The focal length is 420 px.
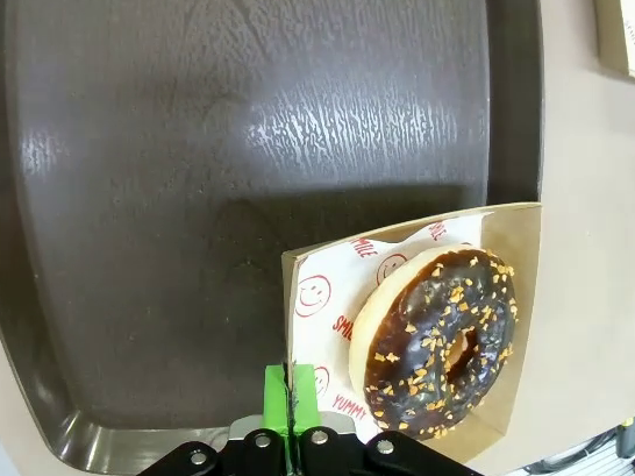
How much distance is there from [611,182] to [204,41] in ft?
0.90

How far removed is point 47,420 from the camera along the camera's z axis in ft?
0.65

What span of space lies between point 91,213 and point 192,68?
0.09 m

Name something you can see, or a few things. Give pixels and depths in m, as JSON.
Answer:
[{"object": "tray", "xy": [228, 147], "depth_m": 0.192}]

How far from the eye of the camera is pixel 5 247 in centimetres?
17.7

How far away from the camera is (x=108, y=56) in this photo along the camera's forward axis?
0.17 metres

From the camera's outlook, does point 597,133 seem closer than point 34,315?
No

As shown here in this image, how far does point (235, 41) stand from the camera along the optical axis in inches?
7.05

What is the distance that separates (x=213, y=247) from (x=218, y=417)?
11.0 cm

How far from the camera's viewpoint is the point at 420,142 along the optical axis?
0.684ft

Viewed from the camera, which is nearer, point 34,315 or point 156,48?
point 156,48

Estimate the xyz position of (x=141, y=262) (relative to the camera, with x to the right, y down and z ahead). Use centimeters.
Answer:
(-8.9, 1.2, 20.1)

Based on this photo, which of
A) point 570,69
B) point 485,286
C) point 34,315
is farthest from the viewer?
point 570,69

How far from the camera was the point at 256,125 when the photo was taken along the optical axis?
19.2 cm

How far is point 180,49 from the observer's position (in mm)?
175

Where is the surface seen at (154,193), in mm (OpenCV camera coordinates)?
(-79, -22, 192)

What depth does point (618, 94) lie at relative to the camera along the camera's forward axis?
0.23 m

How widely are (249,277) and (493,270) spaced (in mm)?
119
